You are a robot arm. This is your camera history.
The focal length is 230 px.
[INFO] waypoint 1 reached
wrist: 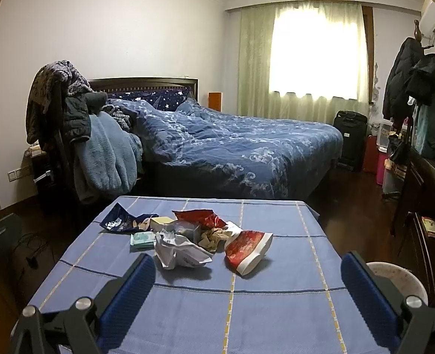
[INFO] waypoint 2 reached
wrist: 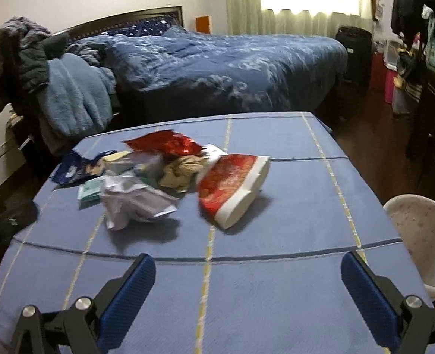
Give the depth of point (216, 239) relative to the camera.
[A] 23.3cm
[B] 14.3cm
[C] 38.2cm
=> A
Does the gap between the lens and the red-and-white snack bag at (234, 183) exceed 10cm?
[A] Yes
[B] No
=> A
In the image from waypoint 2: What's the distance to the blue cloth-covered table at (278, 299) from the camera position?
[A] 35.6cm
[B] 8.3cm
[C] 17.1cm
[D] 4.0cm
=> C
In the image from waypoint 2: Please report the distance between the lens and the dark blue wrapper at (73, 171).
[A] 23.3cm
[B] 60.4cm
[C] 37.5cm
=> C
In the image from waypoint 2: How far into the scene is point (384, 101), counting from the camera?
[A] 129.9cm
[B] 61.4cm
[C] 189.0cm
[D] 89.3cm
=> C
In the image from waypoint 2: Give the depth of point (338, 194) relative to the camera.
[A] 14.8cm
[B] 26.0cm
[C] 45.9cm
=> B
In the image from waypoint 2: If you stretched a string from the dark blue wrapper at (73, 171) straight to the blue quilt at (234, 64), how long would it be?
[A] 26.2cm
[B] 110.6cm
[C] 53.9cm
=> C
